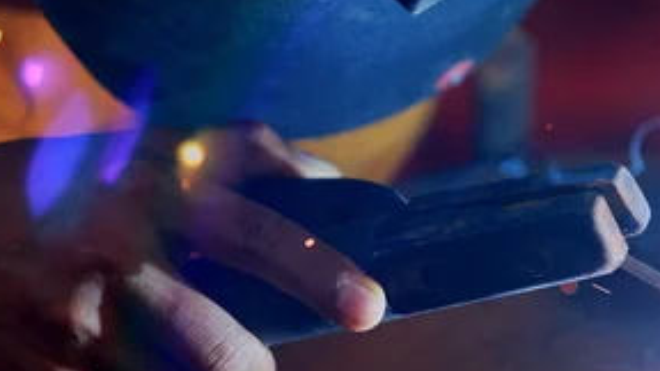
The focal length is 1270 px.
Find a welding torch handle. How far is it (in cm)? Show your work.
Location: (422, 248)
Edges: (179, 266), (619, 230)
Size in the image = √((619 − 179)² + (266 − 230)²) = 441 px
Real size ≈ 15.6 cm
Distance = focal length × real size ÷ size in the image = 1270 × 15.6 ÷ 441 = 44.9 cm
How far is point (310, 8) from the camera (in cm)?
50.9
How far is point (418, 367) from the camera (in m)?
0.535
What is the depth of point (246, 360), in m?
0.473
